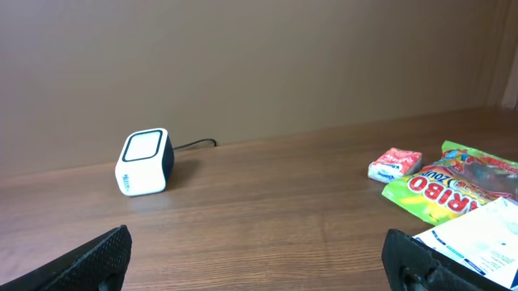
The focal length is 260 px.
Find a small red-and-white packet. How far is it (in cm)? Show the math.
Pixel: (400, 162)
Endpoints: (368, 173), (421, 153)
Apparent size = sqrt((421 - 368)^2 + (173 - 153)^2) = 57 px
Real size ≈ 8.7 cm
Distance from the camera = focal length * real size / apparent size = 260 * 8.7 / 57 = 39.7 cm
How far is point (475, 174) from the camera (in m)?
0.362
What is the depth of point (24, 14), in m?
0.518
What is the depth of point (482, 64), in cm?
57.3
